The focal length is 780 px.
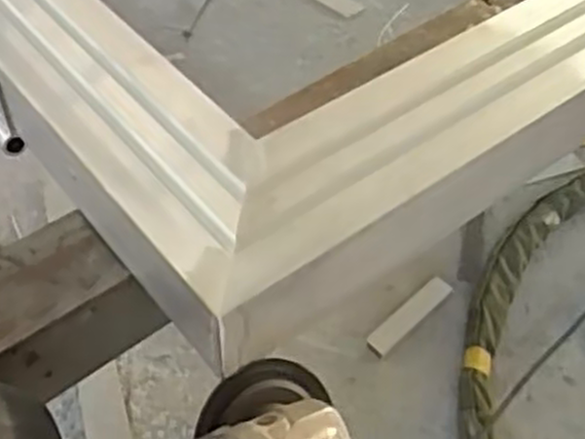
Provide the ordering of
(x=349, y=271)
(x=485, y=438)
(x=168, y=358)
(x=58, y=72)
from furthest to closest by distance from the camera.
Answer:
(x=168, y=358)
(x=485, y=438)
(x=58, y=72)
(x=349, y=271)

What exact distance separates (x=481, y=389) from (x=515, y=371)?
0.287ft

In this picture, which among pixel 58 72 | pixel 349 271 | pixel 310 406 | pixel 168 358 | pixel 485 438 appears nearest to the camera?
pixel 310 406

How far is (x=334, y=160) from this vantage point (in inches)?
19.93

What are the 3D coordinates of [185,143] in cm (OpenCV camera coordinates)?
(-7.0, -5.0, 51.1)

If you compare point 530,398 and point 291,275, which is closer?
point 291,275

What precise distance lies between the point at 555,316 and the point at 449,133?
0.622 metres

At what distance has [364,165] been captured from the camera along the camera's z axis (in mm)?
504

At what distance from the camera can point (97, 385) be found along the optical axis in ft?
3.140

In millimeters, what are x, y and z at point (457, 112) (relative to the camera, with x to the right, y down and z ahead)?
(114, -74, 539)

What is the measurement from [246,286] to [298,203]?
7.4cm

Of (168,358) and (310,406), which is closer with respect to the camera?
(310,406)

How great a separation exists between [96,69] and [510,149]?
297 mm

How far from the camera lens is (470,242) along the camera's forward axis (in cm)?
110.9

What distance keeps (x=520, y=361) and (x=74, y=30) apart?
702mm

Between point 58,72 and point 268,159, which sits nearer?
point 268,159

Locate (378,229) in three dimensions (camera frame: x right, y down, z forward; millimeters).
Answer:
(52, 6, 478)

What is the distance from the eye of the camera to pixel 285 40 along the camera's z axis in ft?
4.757

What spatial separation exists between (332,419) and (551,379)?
2.052 feet

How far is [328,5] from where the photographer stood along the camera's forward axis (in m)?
1.517

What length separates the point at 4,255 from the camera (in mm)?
531

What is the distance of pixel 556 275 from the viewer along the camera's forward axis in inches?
43.01

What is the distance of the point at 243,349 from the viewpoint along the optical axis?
453mm
